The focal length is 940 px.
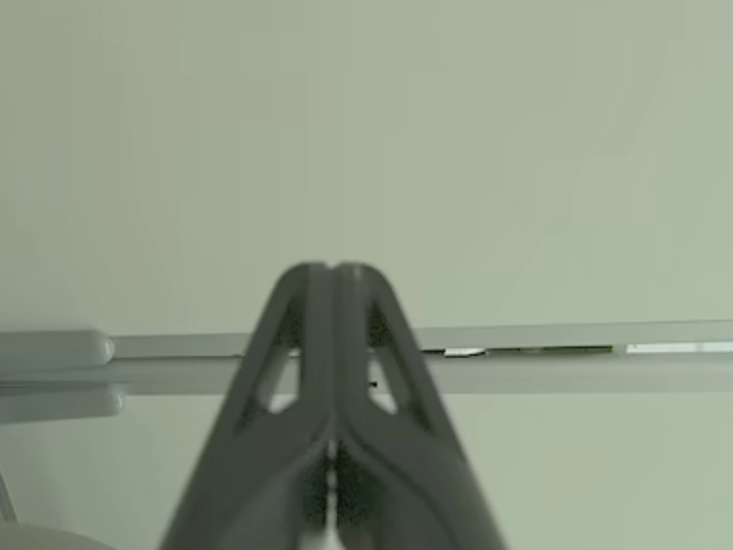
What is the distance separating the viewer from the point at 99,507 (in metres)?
1.058

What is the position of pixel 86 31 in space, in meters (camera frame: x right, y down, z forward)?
(-0.225, -0.197, 0.736)

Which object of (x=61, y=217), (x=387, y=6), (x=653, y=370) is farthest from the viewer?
(x=653, y=370)

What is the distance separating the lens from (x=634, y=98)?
30.37 inches

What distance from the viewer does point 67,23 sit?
2.401 feet

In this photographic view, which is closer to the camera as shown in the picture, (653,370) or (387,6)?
(387,6)

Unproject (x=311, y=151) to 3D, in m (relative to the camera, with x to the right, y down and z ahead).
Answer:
(-0.047, -0.107, 0.802)

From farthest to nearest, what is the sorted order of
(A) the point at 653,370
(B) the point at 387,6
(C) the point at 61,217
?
(A) the point at 653,370 > (C) the point at 61,217 > (B) the point at 387,6

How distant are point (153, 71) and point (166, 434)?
0.414 meters

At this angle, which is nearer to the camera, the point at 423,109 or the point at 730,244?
the point at 423,109

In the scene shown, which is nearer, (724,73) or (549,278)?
(724,73)

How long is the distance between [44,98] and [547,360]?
53.5cm

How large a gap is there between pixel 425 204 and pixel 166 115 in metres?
0.239

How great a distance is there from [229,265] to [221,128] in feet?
0.467

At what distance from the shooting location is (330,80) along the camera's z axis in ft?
2.505

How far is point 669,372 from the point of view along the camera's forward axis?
940 mm

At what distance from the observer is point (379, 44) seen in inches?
29.34

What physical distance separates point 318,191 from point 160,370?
26.9 cm

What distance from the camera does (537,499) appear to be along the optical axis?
3.422ft

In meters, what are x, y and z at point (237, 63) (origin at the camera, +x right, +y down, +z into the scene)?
(-0.105, -0.173, 0.755)

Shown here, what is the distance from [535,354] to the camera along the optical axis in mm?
945

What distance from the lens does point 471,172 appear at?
81.4cm

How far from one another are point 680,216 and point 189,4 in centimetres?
45.9
